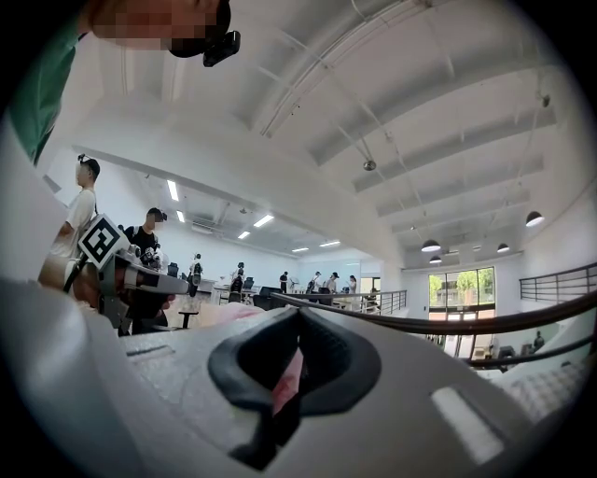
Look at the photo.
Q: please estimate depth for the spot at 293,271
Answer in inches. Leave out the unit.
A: 286.4
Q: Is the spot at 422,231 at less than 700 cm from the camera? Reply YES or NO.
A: YES
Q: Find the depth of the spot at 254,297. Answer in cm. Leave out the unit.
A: 205.5
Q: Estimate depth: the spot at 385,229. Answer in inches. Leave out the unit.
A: 196.4
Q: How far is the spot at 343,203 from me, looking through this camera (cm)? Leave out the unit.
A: 338.0
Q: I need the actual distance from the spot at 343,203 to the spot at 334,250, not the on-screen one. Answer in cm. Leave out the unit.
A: 325.7
